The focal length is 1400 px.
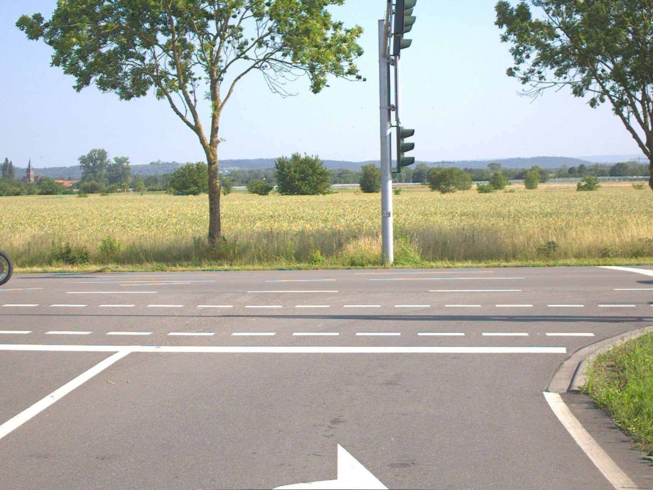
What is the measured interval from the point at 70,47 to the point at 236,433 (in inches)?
1362

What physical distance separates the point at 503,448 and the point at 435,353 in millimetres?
4997

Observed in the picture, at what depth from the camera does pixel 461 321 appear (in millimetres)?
16930

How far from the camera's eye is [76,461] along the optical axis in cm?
814

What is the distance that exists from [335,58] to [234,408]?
34177 mm

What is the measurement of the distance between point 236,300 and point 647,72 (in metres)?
25.1

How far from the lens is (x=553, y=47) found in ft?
137

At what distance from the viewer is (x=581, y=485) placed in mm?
7563

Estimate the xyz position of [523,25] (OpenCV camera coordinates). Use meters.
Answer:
(6.21, -6.86, 44.12)

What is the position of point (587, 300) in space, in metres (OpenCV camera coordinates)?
(3.79, 0.80, 20.28)

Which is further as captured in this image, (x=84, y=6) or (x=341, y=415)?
(x=84, y=6)

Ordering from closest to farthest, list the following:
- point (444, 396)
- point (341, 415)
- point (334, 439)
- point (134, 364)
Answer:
1. point (334, 439)
2. point (341, 415)
3. point (444, 396)
4. point (134, 364)

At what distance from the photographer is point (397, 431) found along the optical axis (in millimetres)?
9307

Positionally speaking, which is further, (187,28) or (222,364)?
(187,28)

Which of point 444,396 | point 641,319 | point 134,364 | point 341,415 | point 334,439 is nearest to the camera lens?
point 334,439

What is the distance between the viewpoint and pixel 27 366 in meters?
12.6

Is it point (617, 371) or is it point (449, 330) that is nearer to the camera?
point (617, 371)

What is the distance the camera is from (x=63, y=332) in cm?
1570

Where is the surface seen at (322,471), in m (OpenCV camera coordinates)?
(-0.02, 1.26, 7.85)

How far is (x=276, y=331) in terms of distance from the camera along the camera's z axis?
52.2 feet

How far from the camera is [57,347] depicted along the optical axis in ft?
46.7

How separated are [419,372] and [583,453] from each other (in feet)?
12.3

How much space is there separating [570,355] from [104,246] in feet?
105
